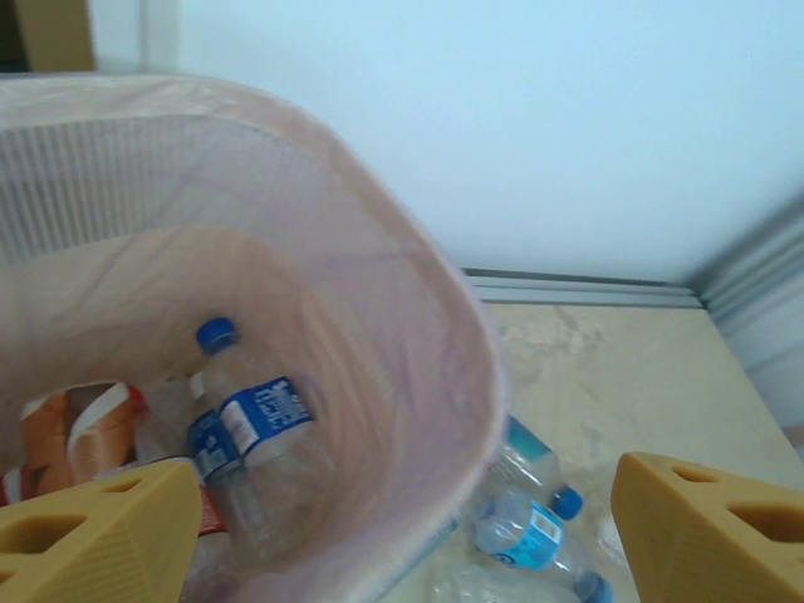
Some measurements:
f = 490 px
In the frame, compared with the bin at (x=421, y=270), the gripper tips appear lower.
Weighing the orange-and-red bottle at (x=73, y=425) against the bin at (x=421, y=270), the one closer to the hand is the bin.
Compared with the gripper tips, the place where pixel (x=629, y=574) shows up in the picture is lower.
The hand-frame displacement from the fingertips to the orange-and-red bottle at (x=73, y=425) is 7.7 inches to the left, 4.8 inches down and 6.1 inches forward.
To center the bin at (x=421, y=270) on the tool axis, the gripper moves 0.4 inches to the right and 0.8 inches down.
